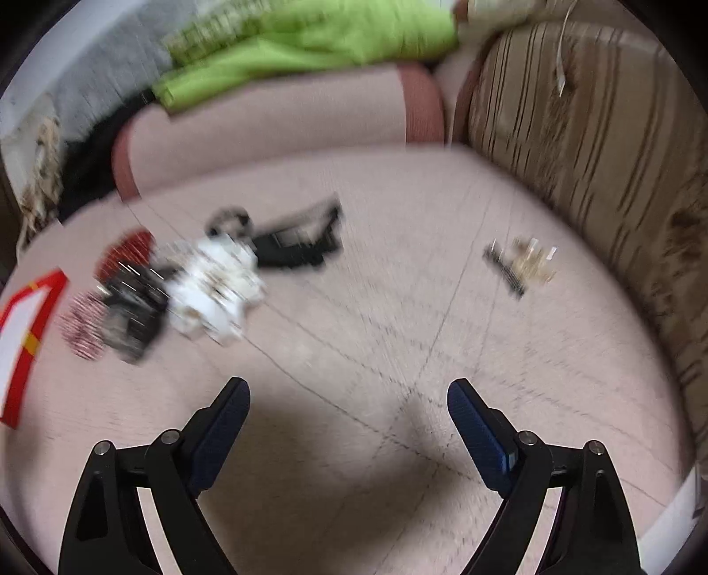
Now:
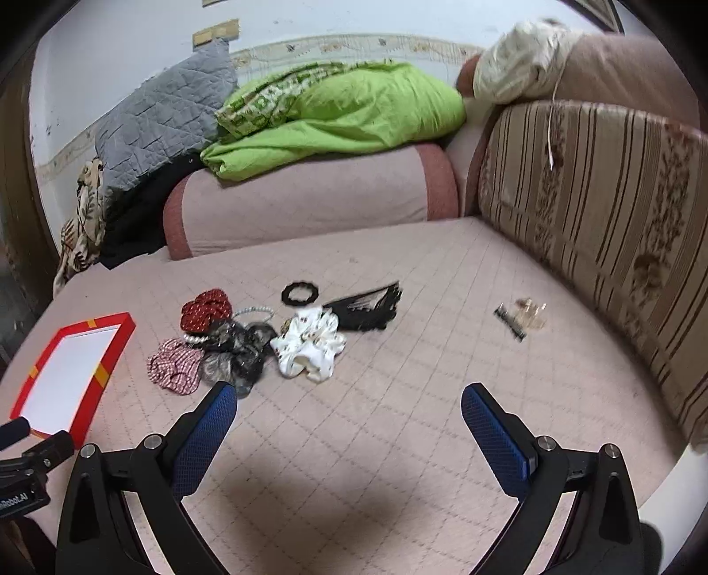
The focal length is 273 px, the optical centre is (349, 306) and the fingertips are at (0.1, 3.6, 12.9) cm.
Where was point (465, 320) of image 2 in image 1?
[441, 261]
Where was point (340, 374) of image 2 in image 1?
[254, 334]
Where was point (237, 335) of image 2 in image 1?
[128, 281]
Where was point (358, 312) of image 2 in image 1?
[286, 244]
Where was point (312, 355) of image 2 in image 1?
[201, 305]
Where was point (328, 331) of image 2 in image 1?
[237, 270]
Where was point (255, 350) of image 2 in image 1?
[149, 301]
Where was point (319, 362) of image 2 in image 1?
[211, 315]
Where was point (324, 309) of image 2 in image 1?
[237, 240]
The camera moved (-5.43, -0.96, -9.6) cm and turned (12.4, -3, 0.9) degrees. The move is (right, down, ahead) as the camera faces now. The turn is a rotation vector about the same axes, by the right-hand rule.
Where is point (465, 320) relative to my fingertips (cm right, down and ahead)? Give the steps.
Match in image 1: (441, 261)
Lens distortion: small
Corrected for the turn = (441, 261) rotated by (-12.4, 3, -0.9) degrees = (456, 319)
Disparity in x = 456 - 465 = -9 px, too small to triangulate
Estimated depth ≈ 34.1 cm
Right of the camera ≈ 15.5 cm
Down from the camera ≈ 1.8 cm
Offset = (right, down, depth) - fingertips = (15.5, 1.8, 34.1) - (0.1, 3.6, 12.9) = (15.4, -1.8, 21.2) cm
Would the fingertips close on that exact spot? no
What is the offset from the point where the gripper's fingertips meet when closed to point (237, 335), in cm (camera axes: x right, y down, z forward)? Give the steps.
Match in image 1: (128, 281)
Lens distortion: too large to triangulate
Estimated depth ≈ 28.5 cm
Right of the camera ≈ -12.5 cm
Down from the camera ≈ 3.2 cm
Offset = (right, down, depth) - fingertips = (-12.5, 3.2, 28.5) - (0.1, 3.6, 12.9) = (-12.6, -0.4, 15.6) cm
Would the fingertips close on that exact spot? no
